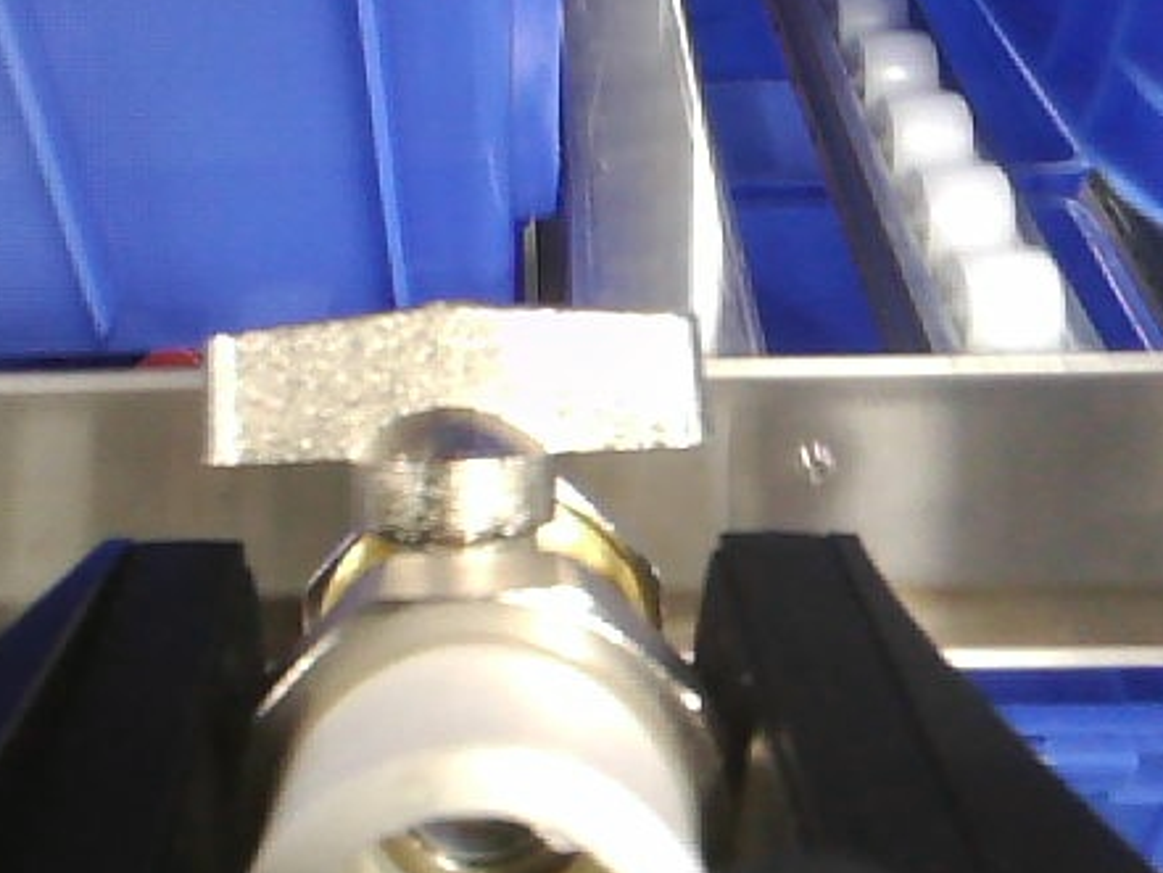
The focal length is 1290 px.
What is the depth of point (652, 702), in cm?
9.9
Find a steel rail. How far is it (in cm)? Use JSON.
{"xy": [1013, 494], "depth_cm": 26.5}
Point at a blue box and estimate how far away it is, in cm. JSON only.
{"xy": [38, 17], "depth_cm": 24.5}
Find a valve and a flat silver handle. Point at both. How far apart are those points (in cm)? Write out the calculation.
Valve: at (476, 739), depth ≈ 8.9 cm
Flat silver handle: at (449, 391), depth ≈ 12.3 cm
Difference across the image ≈ 2.0 cm
Depth difference = 12.3 − 8.9 = 3.4 cm
Total distance = √(difference across the image² + depth difference²) = √(2.0² + 3.4²) = 3.9 cm
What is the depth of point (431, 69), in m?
0.250
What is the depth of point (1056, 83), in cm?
33.8
